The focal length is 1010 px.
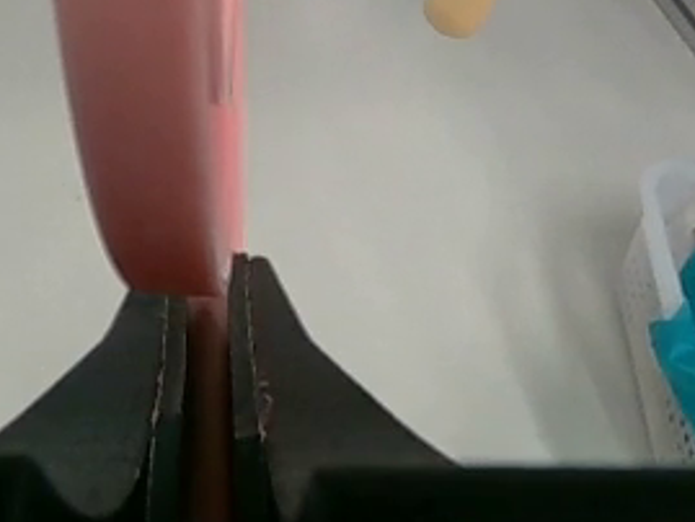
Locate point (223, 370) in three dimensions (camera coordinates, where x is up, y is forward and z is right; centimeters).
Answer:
(-1.1, 10.5, -1.3)

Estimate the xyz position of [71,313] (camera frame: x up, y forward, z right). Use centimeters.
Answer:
(-3.4, 62.9, -17.5)

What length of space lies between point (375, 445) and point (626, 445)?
2.204 feet

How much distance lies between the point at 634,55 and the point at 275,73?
38.6 cm

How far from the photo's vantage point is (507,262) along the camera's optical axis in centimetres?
78.2

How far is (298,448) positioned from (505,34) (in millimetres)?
908

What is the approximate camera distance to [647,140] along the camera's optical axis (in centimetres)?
92.6

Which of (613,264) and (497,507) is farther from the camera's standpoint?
(613,264)

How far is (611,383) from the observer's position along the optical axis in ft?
2.459

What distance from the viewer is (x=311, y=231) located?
28.91 inches

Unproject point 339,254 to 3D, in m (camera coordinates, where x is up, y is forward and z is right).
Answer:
(0.006, 0.731, -0.007)

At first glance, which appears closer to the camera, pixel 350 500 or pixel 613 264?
pixel 350 500

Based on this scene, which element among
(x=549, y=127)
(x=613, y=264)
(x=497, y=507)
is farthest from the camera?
(x=549, y=127)

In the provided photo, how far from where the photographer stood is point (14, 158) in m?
0.680

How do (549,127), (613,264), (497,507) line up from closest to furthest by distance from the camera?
(497,507) < (613,264) < (549,127)

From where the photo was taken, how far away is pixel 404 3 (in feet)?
3.042

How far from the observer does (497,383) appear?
2.343 ft

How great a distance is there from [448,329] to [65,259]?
269mm

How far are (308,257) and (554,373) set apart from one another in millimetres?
189

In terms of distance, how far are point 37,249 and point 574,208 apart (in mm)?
433

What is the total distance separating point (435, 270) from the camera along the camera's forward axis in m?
0.754

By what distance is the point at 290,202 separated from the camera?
742 mm
